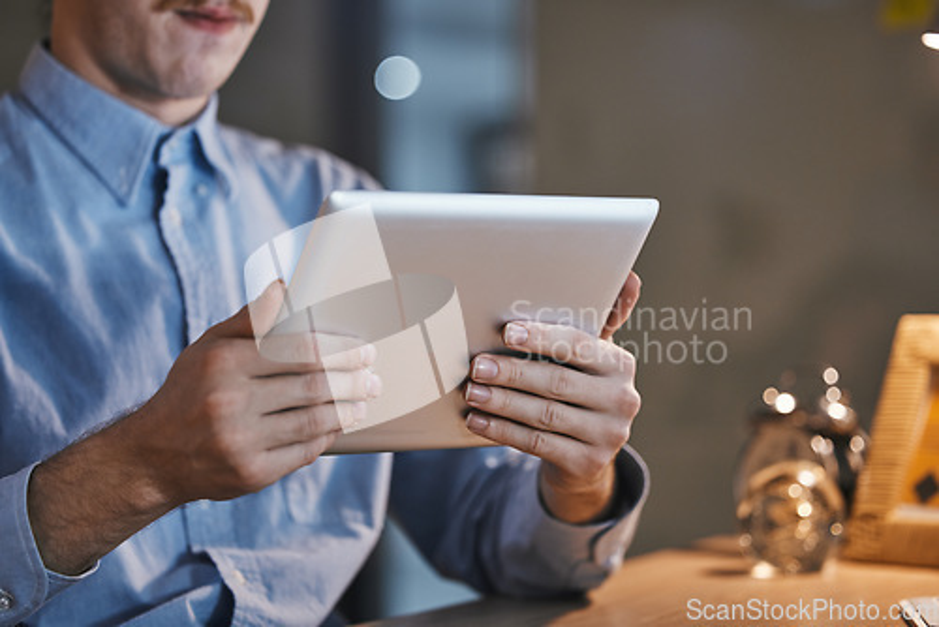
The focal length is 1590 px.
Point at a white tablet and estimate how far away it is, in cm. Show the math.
Position in the image: (451, 290)
Opposite edges: (278, 331), (654, 218)
Span in pixels = √((654 - 278)² + (331 - 218)²) = 393 px
True span ≈ 22.6 cm
Distance = focal length × true span / span in pixels = 1590 × 22.6 / 393 = 91.4 cm
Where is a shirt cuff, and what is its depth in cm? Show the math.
Position in the image: (586, 539)
Opposite edges: (536, 560), (648, 483)
Span in pixels = √((648 - 536)² + (560 - 483)²) = 136 px
True span ≈ 9.7 cm
Distance = focal length × true span / span in pixels = 1590 × 9.7 / 136 = 113.4 cm
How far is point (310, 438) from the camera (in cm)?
91.4
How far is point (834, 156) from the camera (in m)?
1.431
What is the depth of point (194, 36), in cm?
116.8
